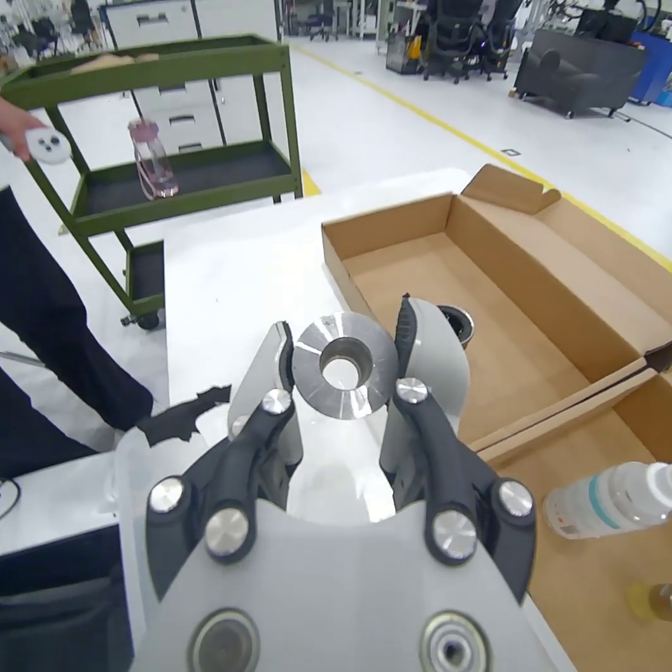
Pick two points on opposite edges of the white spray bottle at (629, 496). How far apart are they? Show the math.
Physical size: about 3.9 cm
Opposite edges: (623, 463), (636, 530)
Size in the image = sqrt((636 - 623)^2 + (530 - 463)^2) = 68 px
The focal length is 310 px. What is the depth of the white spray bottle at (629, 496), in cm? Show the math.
Depth = focal length * physical size / size in the image = 310 * 3.9 / 68 = 17.8 cm
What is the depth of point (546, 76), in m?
2.73
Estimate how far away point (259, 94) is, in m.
1.07
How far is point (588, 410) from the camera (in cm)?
23.2
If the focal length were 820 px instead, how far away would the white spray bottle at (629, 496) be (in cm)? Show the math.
Depth = focal length * physical size / size in the image = 820 * 3.9 / 68 = 47.0 cm
